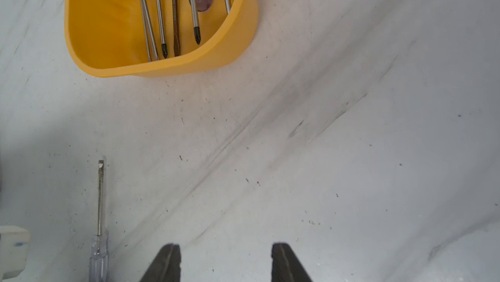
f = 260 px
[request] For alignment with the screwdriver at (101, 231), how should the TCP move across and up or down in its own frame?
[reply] Left 130 mm and down 137 mm.
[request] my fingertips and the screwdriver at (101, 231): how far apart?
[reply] Roughly 226 mm.
